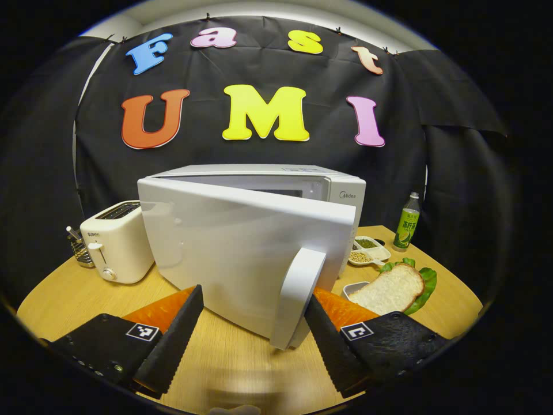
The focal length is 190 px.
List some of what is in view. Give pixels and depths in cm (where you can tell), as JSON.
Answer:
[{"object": "round wooden table", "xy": [245, 369]}, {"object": "wire utensil holder", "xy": [83, 248]}, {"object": "white microwave", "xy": [291, 185], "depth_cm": 30.5}, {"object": "white toaster", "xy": [118, 241], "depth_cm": 23.6}, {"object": "green-labelled bottle", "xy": [408, 221], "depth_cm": 43.7}]

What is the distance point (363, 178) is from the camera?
0.728m

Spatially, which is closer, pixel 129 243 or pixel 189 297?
pixel 189 297

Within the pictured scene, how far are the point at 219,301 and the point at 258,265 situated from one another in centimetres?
12.1

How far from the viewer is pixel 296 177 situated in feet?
0.992

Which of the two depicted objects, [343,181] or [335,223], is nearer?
[335,223]

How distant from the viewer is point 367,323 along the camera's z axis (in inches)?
2.87

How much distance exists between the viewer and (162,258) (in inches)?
10.20

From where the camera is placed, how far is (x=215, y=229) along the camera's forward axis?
0.544 ft

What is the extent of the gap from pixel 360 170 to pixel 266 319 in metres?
0.733

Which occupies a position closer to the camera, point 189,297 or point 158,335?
point 158,335

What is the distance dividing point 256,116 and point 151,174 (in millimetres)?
468

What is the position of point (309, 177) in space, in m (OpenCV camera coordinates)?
(0.056, -0.058, 0.305)

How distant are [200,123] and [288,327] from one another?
71.1 centimetres

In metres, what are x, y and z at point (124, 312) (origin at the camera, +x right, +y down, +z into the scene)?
(-0.261, 0.215, 0.188)

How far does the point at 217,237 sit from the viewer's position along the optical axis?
6.59 inches

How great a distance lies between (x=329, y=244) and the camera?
0.125 m

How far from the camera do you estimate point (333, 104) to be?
65.7 cm
